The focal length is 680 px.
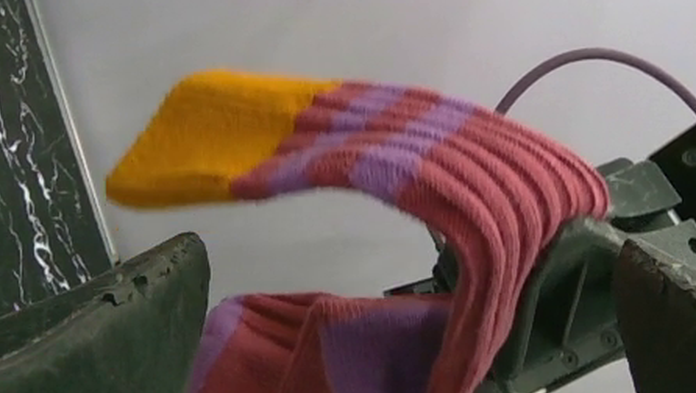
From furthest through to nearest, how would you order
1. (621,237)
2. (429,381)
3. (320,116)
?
(621,237), (429,381), (320,116)

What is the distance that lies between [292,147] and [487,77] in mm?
713

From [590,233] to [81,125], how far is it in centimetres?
84.0

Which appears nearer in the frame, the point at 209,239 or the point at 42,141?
the point at 42,141

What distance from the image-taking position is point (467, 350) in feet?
0.560

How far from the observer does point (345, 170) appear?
14.5 centimetres

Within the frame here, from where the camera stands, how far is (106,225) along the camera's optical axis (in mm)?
895

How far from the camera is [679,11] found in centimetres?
77.5

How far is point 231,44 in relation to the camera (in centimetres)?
86.6

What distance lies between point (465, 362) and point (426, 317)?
0.024 metres

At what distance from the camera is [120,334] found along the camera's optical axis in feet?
0.361

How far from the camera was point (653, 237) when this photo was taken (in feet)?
0.784

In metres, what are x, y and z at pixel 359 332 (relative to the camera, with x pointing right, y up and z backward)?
(0.004, -0.040, -0.203)

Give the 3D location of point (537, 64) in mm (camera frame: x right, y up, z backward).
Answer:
(236, 163, -810)

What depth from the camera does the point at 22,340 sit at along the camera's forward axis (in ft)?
0.295

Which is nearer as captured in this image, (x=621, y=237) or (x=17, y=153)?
(x=621, y=237)

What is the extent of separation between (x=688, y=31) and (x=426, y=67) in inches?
12.80

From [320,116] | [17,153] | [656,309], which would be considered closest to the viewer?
[656,309]

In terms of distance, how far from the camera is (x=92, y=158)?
0.910m

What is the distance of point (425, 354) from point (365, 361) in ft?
0.062

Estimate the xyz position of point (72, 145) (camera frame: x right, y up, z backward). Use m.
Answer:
(-0.339, 0.064, -0.872)

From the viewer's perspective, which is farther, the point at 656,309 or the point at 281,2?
the point at 281,2
